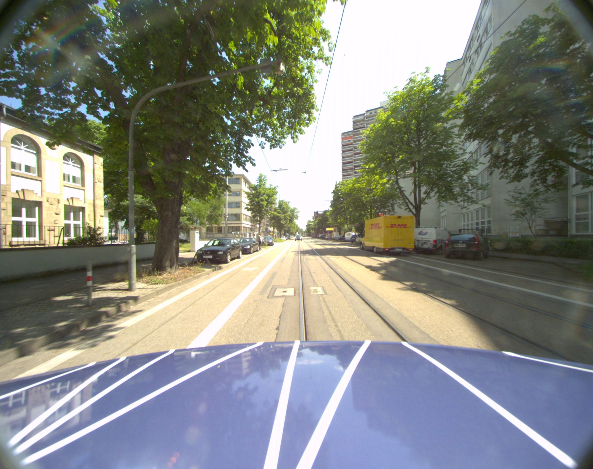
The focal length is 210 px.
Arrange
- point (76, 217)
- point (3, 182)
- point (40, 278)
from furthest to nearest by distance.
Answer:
point (76, 217)
point (3, 182)
point (40, 278)

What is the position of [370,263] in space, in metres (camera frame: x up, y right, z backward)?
(-1.48, 4.15, -11.84)

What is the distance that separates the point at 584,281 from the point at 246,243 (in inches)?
716

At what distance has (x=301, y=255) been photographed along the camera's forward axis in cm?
1645

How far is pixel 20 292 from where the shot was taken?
575cm

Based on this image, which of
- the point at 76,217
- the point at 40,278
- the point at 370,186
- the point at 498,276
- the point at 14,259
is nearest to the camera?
the point at 14,259

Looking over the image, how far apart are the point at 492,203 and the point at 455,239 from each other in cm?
1006

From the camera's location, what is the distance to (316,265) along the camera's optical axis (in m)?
11.4

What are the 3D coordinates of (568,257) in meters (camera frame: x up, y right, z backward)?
(-1.20, 16.03, -12.32)

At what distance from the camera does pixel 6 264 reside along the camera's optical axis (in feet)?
20.6

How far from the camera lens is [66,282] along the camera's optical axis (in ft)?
23.4

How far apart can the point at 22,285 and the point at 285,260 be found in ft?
34.1

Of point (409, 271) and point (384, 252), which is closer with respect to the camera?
point (409, 271)

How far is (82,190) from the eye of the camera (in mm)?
14396

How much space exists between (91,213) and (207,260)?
1101 cm

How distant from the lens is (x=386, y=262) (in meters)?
12.3

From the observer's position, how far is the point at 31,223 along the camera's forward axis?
1179 centimetres

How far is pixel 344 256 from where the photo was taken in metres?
15.3

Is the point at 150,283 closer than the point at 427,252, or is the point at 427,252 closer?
the point at 150,283

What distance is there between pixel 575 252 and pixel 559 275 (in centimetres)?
668

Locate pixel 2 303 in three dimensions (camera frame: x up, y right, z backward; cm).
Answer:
(-157, -695, -489)

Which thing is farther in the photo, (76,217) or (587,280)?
(76,217)

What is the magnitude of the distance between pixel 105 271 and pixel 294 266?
8453 mm
